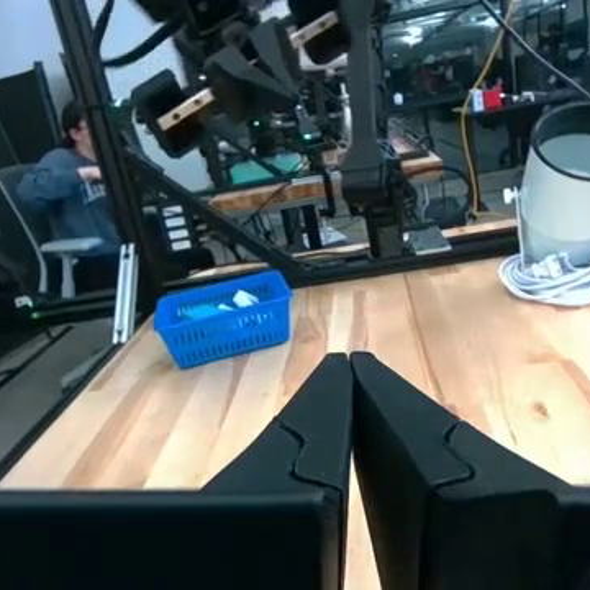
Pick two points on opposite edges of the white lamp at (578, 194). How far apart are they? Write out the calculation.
True span ~ 20.8 cm
Edge pixels: (571, 305), (584, 104)
Apparent span = sqrt((584 - 571)**2 + (305 - 104)**2) = 201 px
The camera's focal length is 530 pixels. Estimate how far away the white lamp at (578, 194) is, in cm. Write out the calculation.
Depth = focal length * true span / apparent span = 530 * 20.8 / 201 = 54.8 cm
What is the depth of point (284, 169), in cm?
194.5
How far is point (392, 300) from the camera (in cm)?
66.2
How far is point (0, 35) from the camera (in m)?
3.422
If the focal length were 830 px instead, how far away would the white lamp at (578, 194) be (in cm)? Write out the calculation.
Depth = focal length * true span / apparent span = 830 * 20.8 / 201 = 85.9 cm
